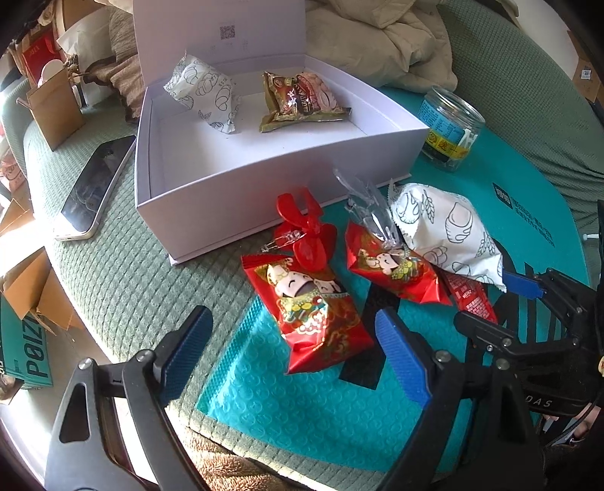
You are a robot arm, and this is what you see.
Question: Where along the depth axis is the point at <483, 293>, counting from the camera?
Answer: approx. 0.145m

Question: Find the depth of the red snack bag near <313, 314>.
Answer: approx. 0.107m

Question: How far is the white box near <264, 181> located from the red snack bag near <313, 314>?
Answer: approx. 0.075m

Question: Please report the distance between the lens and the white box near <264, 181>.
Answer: approx. 0.126m

